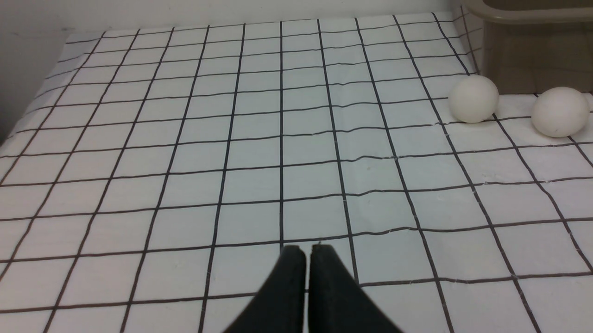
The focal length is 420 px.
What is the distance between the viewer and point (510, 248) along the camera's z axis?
0.900 ft

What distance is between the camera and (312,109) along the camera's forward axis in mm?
405

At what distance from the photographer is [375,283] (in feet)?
0.858

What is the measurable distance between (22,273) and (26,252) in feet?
0.062

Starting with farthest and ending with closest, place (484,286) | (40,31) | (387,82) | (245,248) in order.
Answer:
(40,31) → (387,82) → (245,248) → (484,286)

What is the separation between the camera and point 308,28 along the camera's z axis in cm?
53.5

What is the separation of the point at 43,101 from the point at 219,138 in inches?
8.53

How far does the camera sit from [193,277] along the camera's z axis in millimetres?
275

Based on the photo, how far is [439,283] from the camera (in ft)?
0.850

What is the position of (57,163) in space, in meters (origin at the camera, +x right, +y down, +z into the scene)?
(-0.213, -0.007, 0.371)

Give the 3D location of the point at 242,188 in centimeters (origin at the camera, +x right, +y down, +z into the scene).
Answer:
(-4.5, 1.3, 33.3)

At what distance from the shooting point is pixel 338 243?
286 mm

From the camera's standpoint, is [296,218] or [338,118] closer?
[296,218]

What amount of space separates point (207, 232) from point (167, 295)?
0.175 ft

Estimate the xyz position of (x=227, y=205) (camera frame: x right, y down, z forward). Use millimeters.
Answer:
(-55, 25, 320)

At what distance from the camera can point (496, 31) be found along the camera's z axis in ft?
1.123

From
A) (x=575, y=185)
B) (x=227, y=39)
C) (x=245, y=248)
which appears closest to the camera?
(x=245, y=248)

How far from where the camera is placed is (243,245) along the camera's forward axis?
0.954ft

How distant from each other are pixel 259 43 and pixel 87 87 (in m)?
0.204

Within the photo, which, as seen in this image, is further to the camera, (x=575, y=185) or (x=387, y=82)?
(x=387, y=82)

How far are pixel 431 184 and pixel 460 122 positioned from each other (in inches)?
3.40

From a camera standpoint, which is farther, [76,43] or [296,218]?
[76,43]

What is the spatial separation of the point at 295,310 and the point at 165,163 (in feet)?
0.998
